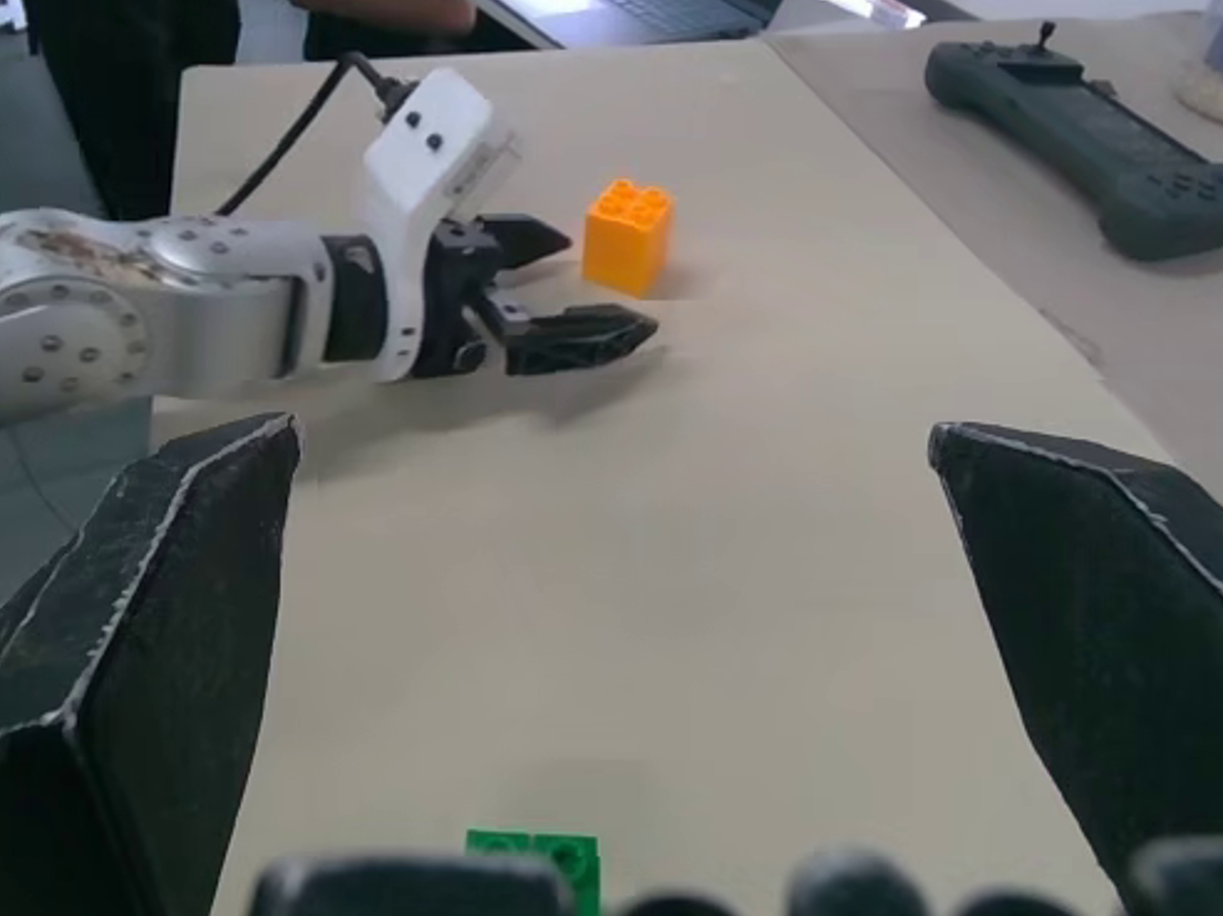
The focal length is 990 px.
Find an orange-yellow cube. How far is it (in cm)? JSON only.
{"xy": [631, 217], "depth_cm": 43.7}
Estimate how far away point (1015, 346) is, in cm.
43.6
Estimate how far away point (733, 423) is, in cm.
38.9
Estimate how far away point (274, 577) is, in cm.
9.2
